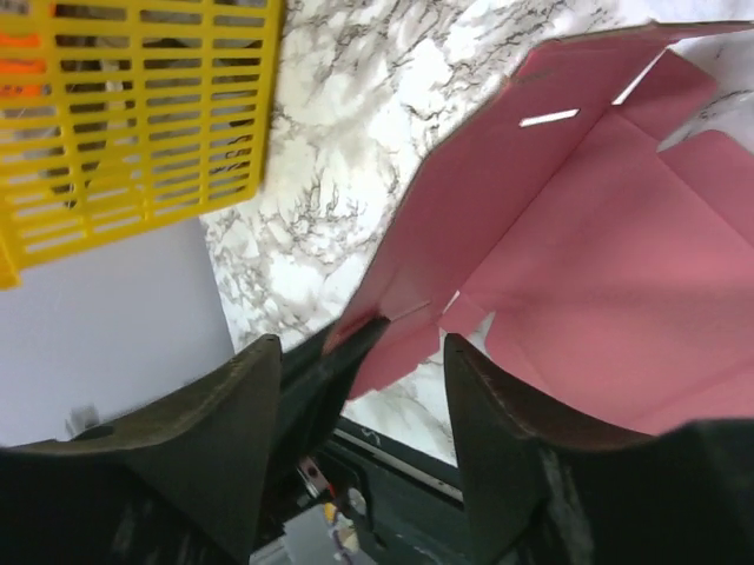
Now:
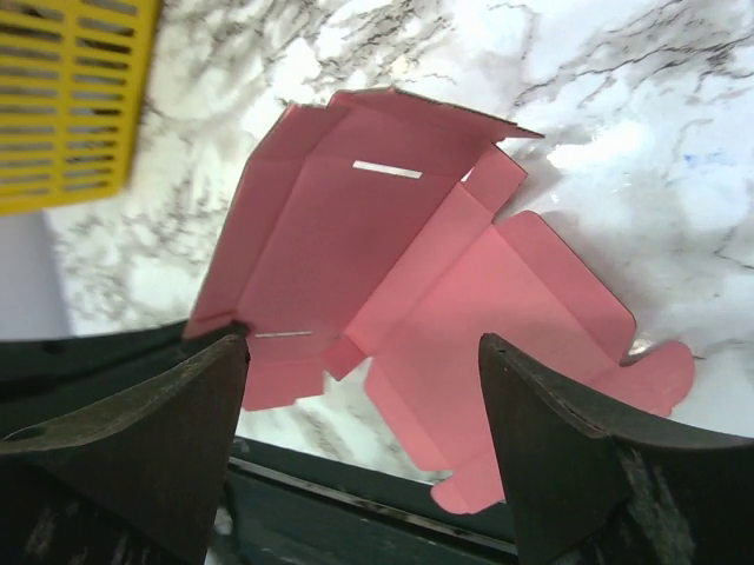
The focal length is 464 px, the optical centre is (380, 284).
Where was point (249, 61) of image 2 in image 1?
[373, 66]
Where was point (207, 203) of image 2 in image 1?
[336, 207]
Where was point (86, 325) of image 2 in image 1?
[234, 308]
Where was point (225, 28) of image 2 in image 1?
[348, 31]
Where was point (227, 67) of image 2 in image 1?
[352, 72]
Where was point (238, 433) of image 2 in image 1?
[370, 426]
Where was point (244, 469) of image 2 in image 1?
[378, 458]
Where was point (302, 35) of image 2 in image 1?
[429, 36]
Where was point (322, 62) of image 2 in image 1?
[452, 66]
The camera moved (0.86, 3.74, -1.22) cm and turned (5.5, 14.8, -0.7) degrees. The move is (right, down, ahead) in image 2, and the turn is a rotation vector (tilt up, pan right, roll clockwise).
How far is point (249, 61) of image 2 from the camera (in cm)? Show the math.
Same point in image 1: (373, 66)
Lens distortion: small
Corrected for the turn = (373, 66) rotated by (-5.5, -14.8, 0.7) degrees = (255, 111)
Shift in y = 111 − 61 = 50 px
Pixels from centre = 111 − 284 = -173 px
Depth = (focal length × move down − pixels from centre × move ahead) / shift = (464 × 3.74 − (-173) × (-1.22)) / 50 = (1735.36 − 211.06) / 50 = 1524.3 / 50 = 30.5 cm
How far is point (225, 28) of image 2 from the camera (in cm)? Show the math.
Same point in image 1: (348, 31)
Lens distortion: small
Corrected for the turn = (348, 31) rotated by (-5.5, -14.8, 0.7) degrees = (230, 74)
Shift in y = 74 − 28 = 46 px
Pixels from centre = 74 − 284 = -210 px
Depth = (focal length × move down − pixels from centre × move ahead) / shift = (464 × 3.74 − (-210) × (-1.22)) / 46 = (1735.36 − 256.2) / 46 = 1479.16 / 46 = 32.2 cm
